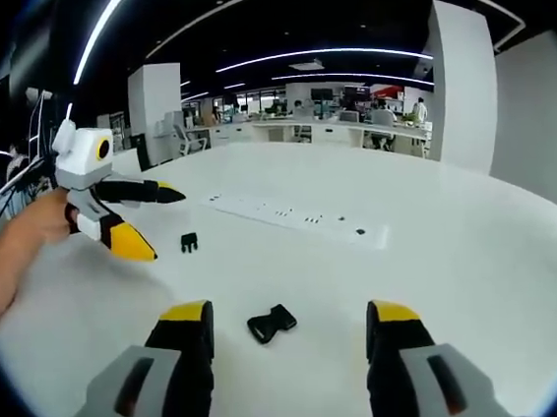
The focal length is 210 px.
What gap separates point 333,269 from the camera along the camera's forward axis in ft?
0.544

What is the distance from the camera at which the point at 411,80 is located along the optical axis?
358.1 centimetres

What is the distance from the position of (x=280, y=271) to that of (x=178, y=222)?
170 mm

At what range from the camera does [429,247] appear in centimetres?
17.5

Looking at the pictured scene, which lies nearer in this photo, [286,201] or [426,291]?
[426,291]

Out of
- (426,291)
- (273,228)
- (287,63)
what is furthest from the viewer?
(287,63)

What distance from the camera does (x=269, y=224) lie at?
9.49 inches

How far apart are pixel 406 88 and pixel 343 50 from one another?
203.8 centimetres

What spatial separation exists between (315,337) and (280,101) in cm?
504.1

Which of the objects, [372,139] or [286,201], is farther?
[372,139]

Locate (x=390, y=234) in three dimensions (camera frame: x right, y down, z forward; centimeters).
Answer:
(12.3, 2.8, 20.4)

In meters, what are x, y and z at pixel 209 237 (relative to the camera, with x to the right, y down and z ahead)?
(-0.079, 0.032, 0.224)

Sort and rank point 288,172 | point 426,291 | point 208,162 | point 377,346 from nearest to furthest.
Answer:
point 377,346, point 426,291, point 288,172, point 208,162

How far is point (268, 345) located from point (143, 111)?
186.81 inches

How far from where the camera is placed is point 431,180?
36.3 cm

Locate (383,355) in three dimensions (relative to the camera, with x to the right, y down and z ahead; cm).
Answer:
(4.2, 6.0, 6.0)

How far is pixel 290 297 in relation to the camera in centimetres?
14.3

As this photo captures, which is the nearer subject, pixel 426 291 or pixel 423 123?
pixel 426 291

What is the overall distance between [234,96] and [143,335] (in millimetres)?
5453

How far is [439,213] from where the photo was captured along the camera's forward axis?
0.768ft

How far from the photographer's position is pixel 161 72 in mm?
3205

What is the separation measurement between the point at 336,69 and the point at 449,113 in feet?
12.821

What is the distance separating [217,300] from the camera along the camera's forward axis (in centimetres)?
14.3
